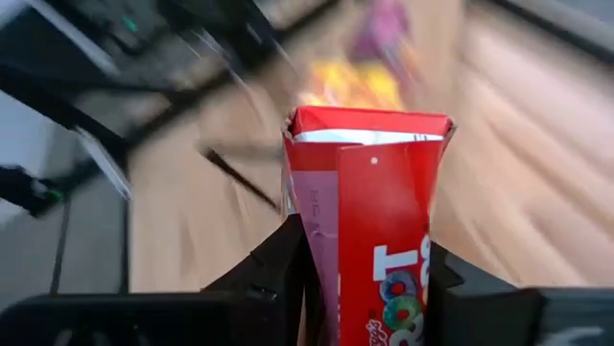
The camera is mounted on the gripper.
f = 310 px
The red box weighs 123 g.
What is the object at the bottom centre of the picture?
A red cereal box
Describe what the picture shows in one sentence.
A gripper's camera view shows a red Froot Loops box up close, with a blurry wooden surface, some colourful items and dark equipment behind it.
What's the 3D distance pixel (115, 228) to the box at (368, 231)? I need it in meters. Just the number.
0.664
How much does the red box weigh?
123 g
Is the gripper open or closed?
The gripper is closed around a red box.
